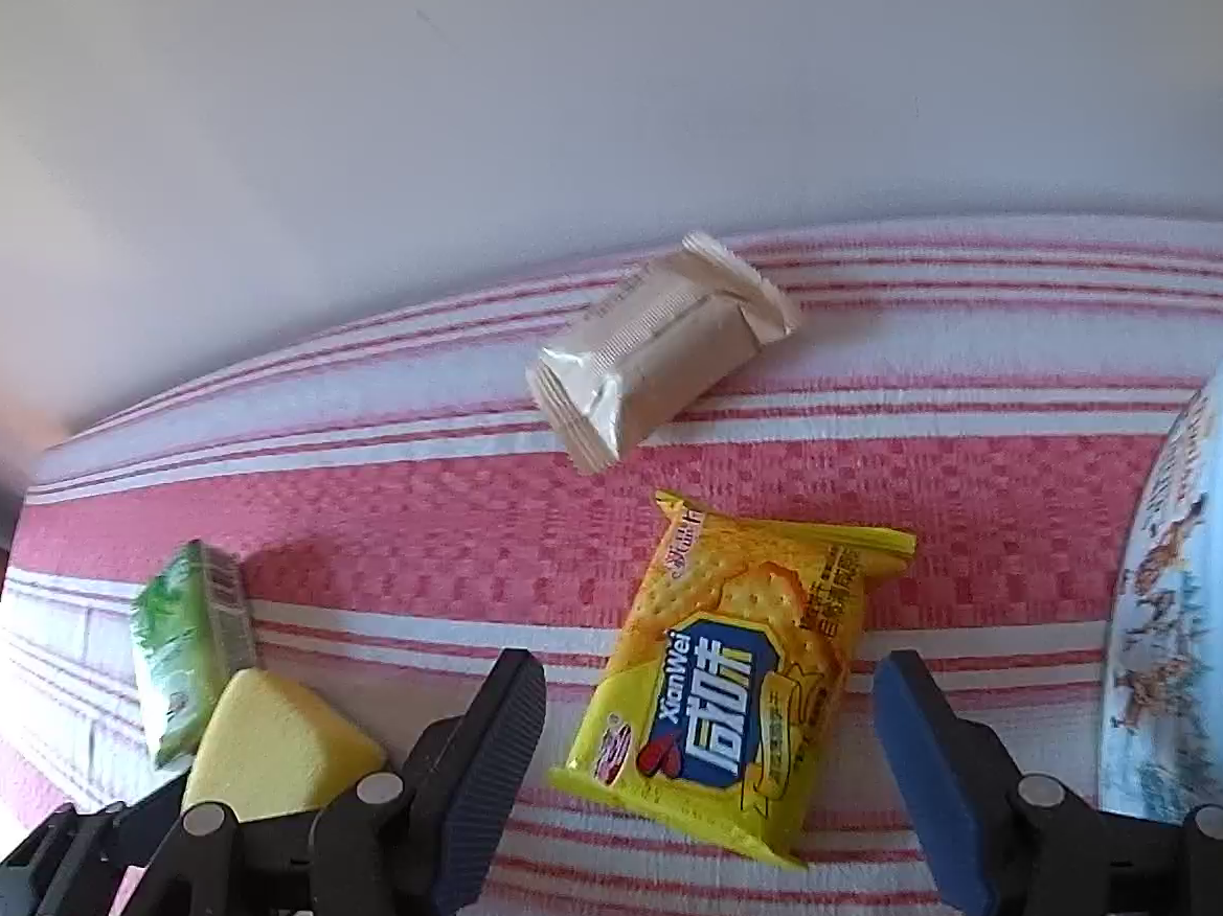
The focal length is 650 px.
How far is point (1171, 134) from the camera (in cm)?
14.4
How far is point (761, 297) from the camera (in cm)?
16.4
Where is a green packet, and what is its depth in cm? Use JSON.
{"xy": [189, 625], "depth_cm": 15.1}
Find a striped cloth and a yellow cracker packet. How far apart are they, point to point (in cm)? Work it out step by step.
Striped cloth: at (980, 385), depth ≈ 15.3 cm
Yellow cracker packet: at (712, 706), depth ≈ 11.8 cm
Gap across the image ≈ 9.7 cm
Depth gap = 15.3 − 11.8 = 3.5 cm
Straight-line distance = √(gap across the image² + depth gap²) = √(9.7² + 3.5²) = 10.3 cm
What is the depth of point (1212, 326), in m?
0.146
